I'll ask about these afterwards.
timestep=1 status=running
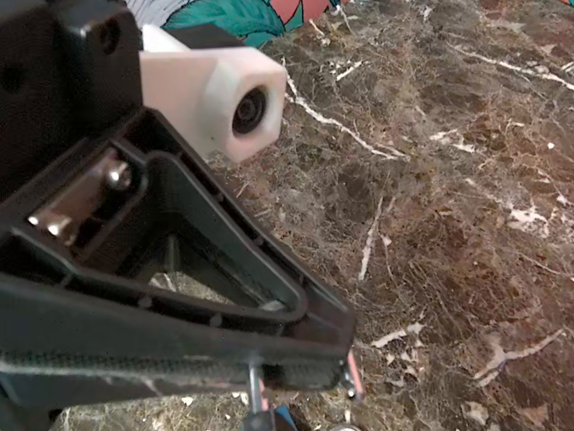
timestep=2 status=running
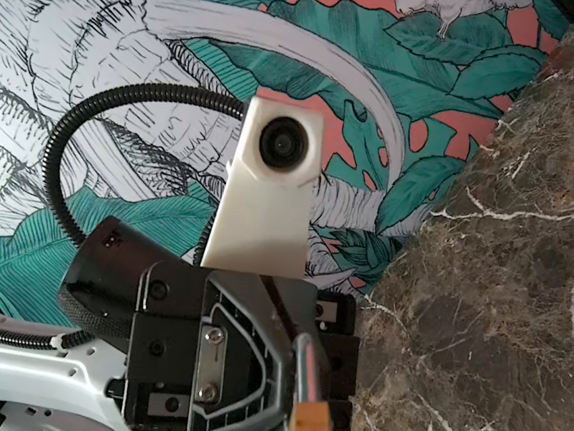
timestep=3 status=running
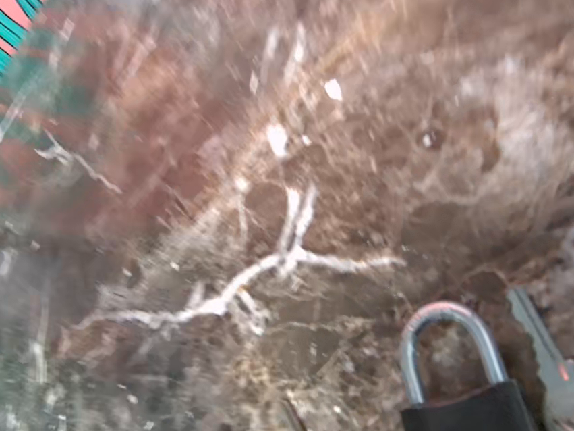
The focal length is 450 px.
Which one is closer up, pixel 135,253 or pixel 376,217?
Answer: Pixel 376,217.
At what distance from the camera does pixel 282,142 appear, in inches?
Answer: About 7.5 inches.
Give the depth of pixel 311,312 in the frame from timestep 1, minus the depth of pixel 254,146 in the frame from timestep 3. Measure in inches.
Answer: -3.8 inches.
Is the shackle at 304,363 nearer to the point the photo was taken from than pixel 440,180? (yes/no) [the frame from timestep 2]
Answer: Yes.
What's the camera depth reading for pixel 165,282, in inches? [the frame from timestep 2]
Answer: About 7.5 inches.
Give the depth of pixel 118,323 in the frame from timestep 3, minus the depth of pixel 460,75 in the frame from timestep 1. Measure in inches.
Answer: -9.5 inches.
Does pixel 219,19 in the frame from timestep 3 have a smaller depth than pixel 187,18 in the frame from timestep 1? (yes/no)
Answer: Yes.
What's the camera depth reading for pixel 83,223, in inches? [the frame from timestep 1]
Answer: About 4.1 inches.
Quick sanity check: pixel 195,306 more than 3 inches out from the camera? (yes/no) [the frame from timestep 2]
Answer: Yes.
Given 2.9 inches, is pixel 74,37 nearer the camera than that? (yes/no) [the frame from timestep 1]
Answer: No.
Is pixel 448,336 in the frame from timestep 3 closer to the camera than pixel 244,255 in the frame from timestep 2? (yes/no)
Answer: Yes.
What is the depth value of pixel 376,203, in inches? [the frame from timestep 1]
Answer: About 16.0 inches.
